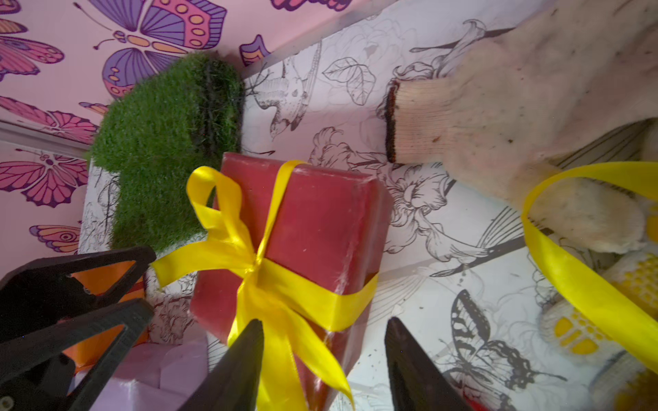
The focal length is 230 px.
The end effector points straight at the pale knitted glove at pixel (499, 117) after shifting 0.12 meters right and 0.06 meters up.
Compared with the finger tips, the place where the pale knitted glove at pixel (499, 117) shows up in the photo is higher.
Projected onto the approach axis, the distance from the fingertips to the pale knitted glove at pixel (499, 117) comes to 0.10 meters.
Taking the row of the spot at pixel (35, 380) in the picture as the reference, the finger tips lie above it.
